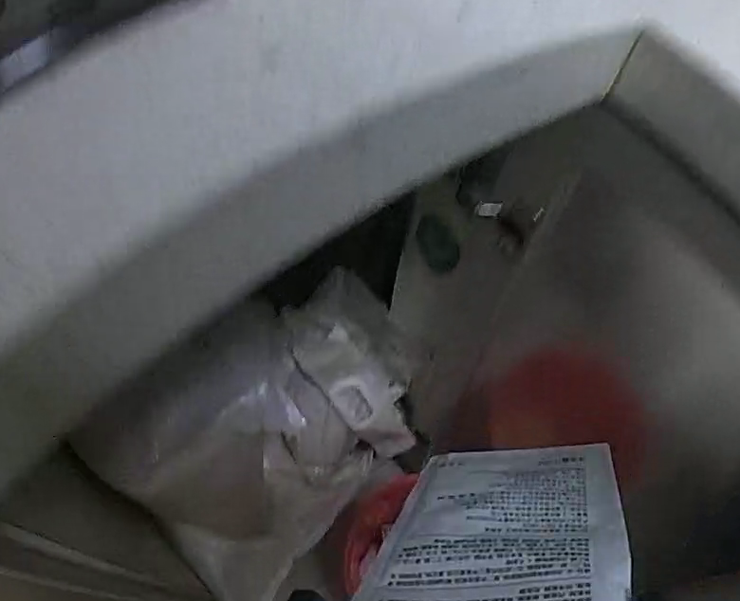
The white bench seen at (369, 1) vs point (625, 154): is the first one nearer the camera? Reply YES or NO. YES
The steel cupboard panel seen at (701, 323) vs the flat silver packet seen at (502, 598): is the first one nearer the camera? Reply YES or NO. NO
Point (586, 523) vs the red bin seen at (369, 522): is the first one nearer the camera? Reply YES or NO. YES
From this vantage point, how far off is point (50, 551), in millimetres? The camera is 256 mm from point (50, 551).
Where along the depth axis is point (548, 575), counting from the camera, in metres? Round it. I'd estimate 0.10 m.
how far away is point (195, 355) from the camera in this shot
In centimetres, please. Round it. Its depth is about 43 cm.
